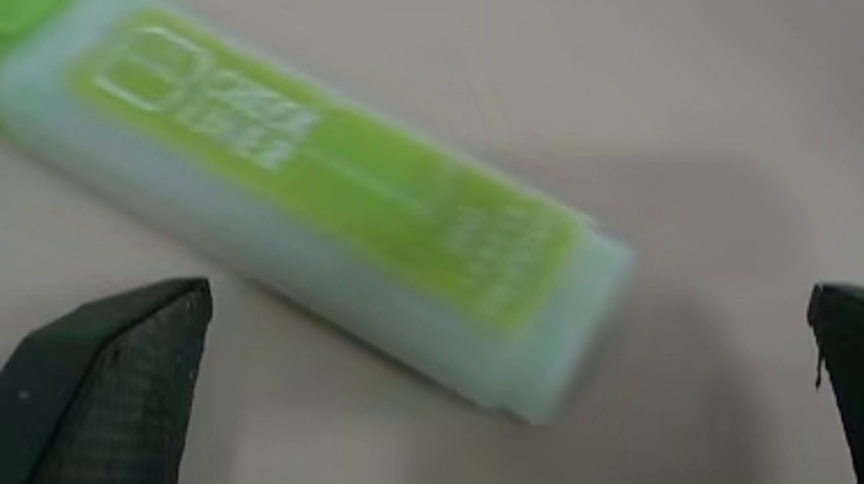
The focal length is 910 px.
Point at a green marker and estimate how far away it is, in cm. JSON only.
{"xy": [389, 231], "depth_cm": 10.3}
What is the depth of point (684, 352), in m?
0.109
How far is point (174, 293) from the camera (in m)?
0.091
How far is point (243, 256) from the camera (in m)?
0.107
